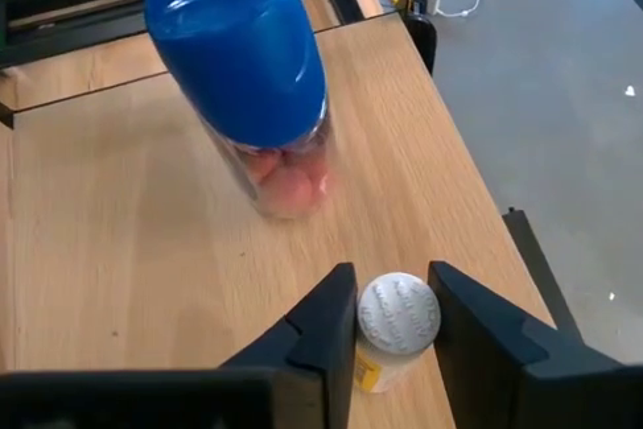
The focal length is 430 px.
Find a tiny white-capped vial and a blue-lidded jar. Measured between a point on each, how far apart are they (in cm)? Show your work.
Tiny white-capped vial: pixel (398, 314), depth ≈ 8.7 cm
Blue-lidded jar: pixel (250, 66), depth ≈ 10.2 cm
Difference across the image ≈ 6.5 cm
Depth difference = 10.2 - 8.7 = 1.5 cm
Distance = √(difference across the image² + depth difference²) = √(6.5² + 1.5²) = 6.7 cm
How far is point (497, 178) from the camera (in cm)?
129.3
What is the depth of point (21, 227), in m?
0.178
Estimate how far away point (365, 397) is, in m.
0.147
